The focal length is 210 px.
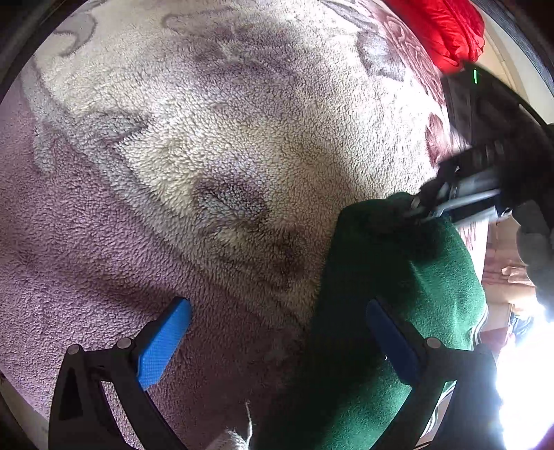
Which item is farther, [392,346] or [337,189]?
[337,189]

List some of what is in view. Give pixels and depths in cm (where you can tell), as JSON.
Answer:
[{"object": "dark green fleece garment", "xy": [398, 277]}, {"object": "fluffy blanket", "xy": [225, 155], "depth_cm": 12.1}, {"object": "red cloth", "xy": [446, 31]}]

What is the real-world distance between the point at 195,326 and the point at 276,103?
0.162 meters

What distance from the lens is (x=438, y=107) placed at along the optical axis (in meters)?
0.346

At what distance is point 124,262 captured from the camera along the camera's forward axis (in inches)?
3.76

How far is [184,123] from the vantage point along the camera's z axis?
10.8 cm

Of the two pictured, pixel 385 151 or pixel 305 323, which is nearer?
pixel 305 323

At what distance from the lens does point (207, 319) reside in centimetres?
11.7

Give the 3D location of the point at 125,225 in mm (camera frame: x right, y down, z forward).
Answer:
(-81, -5, 95)

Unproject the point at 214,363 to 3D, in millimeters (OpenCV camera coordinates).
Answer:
(-40, 85, 118)

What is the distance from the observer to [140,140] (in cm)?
9.7

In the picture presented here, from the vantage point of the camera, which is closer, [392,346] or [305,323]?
[392,346]

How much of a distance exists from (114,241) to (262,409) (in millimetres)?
166

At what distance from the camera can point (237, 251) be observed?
4.95 inches

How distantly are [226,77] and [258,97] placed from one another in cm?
2.8

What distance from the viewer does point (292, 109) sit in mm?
144

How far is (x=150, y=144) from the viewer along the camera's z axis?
100mm

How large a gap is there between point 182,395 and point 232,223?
12.6 cm
